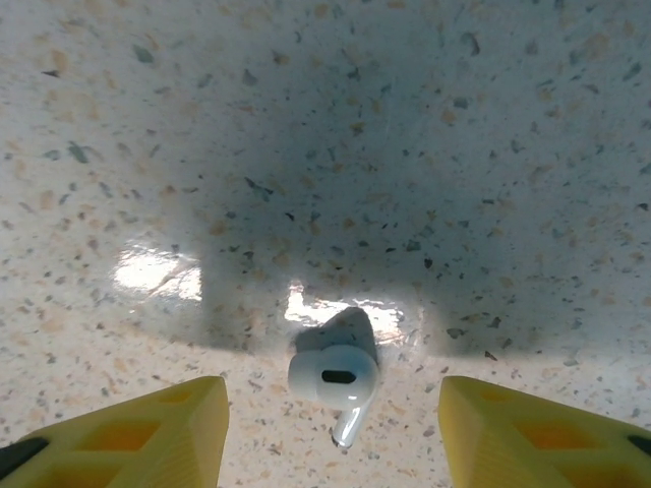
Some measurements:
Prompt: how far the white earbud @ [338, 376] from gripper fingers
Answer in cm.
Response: approx. 0.5 centimeters

